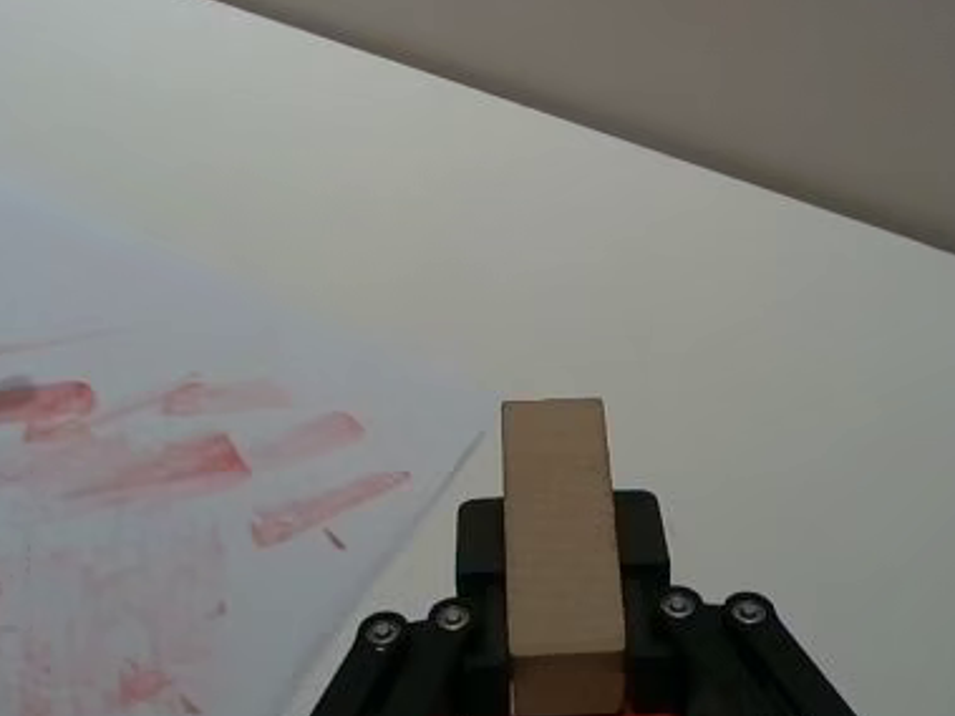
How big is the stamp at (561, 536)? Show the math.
Actual size ~ 4.8 cm
Edges: (556, 399), (569, 714)
Size in the image = sqrt((569 - 556)**2 + (714 - 399)**2) = 315 px
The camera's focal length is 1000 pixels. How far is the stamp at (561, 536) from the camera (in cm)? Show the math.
Distance = focal length * actual size / size in the image = 1000 * 4.8 / 315 = 15.2 cm
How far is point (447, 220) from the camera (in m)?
0.36
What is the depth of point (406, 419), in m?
0.28
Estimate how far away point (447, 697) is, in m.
0.14
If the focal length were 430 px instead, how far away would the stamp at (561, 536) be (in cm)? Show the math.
Distance = focal length * actual size / size in the image = 430 * 4.8 / 315 = 6.6 cm
